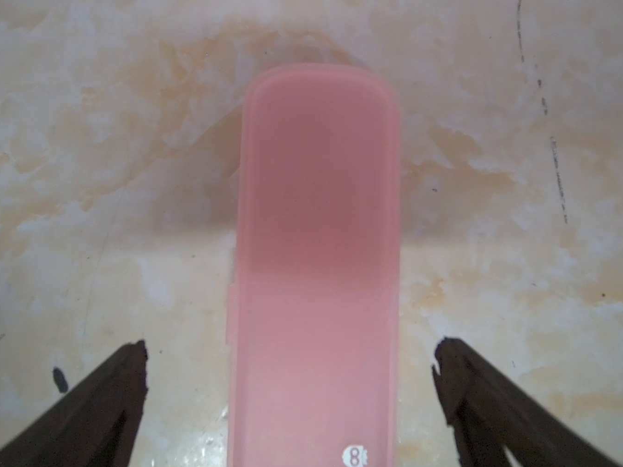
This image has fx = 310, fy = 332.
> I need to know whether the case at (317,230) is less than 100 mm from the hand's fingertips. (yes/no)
yes
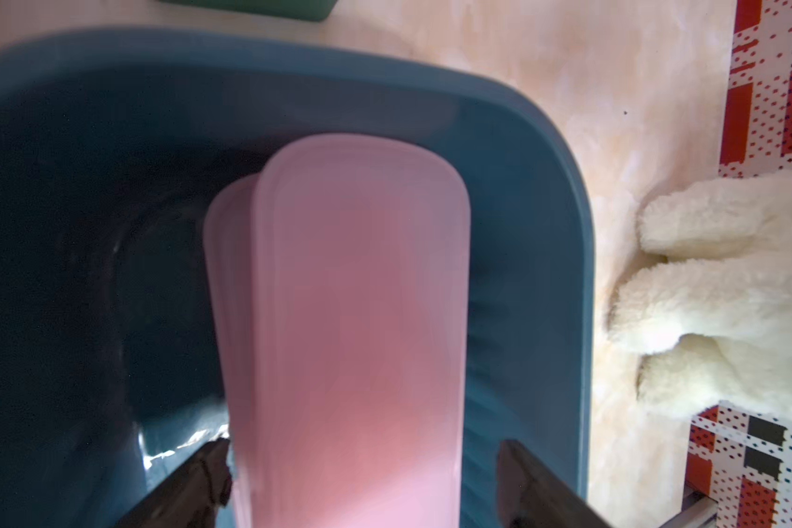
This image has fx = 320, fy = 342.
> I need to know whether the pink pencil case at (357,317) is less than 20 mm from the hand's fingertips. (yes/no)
no
